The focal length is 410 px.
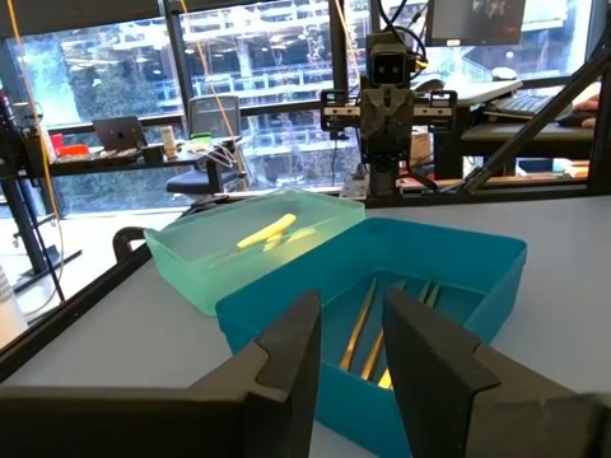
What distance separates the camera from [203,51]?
10.915ft

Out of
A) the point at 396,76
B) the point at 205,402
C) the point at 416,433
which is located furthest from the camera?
the point at 396,76

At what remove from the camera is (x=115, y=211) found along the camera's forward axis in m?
3.774

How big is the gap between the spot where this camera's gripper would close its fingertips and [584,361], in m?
0.315

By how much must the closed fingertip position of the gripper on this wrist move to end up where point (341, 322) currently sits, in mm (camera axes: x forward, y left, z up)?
(301, -24, -73)

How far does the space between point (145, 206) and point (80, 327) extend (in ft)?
11.526

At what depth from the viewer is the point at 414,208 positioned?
71.9cm

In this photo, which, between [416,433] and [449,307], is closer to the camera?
[416,433]

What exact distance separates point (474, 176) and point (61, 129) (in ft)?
12.687

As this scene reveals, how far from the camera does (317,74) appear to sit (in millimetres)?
3309

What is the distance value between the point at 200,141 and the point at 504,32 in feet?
5.508

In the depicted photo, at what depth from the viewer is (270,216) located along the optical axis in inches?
26.42

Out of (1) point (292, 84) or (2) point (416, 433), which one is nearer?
(2) point (416, 433)

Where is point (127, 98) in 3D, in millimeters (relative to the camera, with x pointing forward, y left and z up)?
(3522, 1510, 1110)

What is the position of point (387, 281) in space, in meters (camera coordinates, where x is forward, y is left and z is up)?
(0.480, -0.096, -0.062)

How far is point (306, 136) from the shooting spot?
3.468 metres

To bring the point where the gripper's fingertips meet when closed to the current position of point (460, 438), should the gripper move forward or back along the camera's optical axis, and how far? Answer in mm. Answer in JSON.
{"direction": "back", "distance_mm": 48}

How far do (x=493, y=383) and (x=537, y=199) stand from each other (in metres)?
0.734

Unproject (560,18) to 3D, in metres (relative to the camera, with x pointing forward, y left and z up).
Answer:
(3.020, -1.900, 1.568)

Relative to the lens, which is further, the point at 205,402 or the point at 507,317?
the point at 507,317

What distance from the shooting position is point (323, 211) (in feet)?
2.037

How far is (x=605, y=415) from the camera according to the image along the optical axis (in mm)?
35

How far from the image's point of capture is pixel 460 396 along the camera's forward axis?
62 millimetres

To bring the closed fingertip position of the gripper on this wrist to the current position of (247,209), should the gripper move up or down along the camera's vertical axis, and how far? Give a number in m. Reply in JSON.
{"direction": "up", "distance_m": 0.051}

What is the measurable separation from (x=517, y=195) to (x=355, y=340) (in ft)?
1.562

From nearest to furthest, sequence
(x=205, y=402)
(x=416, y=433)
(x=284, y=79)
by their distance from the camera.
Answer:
(x=205, y=402), (x=416, y=433), (x=284, y=79)

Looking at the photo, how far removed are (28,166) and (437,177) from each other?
203.0 centimetres
